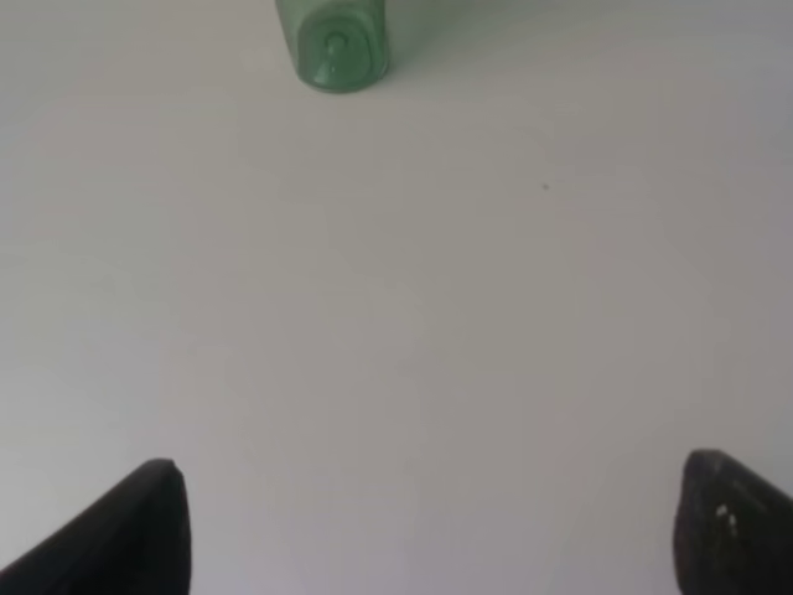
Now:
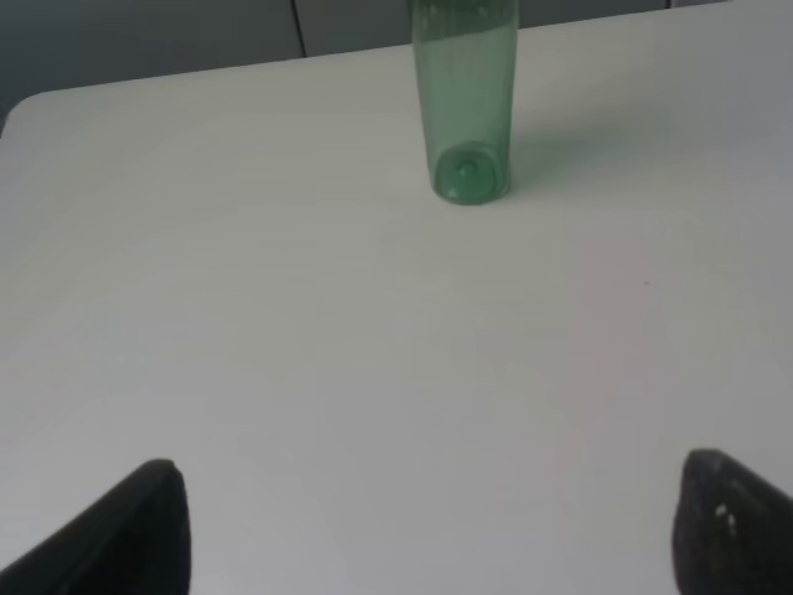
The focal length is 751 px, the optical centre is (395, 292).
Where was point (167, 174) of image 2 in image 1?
out of view
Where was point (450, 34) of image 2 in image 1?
out of view
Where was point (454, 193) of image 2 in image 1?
[323, 79]
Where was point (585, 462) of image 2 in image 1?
[486, 416]
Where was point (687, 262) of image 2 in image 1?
[591, 155]
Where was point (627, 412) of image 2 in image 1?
[528, 350]
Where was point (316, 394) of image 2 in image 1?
[184, 362]
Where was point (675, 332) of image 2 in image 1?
[578, 248]
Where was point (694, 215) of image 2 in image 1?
[599, 91]
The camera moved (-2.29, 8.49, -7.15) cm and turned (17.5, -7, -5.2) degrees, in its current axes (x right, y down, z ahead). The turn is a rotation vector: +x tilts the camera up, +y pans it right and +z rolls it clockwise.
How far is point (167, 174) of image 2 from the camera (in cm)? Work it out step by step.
In image 1: out of view, so can't triangulate
Depth by eye ~ 57.9 cm
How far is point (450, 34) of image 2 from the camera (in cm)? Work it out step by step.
In image 1: out of view, so can't triangulate
Depth by eye ~ 43.1 cm
